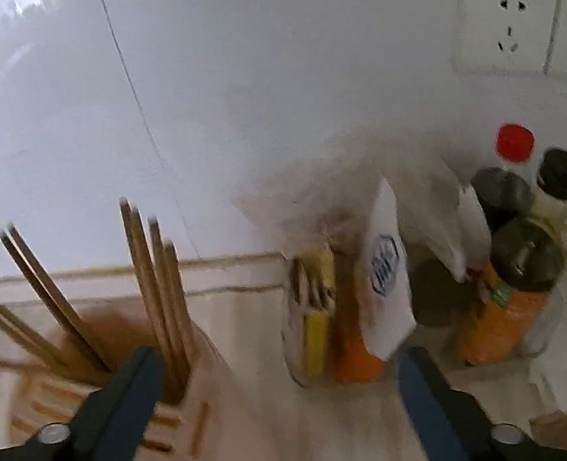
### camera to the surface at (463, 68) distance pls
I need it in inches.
11.4 inches

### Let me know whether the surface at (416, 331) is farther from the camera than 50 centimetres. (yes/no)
No

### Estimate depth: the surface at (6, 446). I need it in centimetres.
34.8 centimetres

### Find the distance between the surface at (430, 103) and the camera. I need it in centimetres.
31.5 centimetres

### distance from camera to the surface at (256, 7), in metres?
0.257 metres

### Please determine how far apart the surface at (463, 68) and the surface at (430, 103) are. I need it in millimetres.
43 millimetres

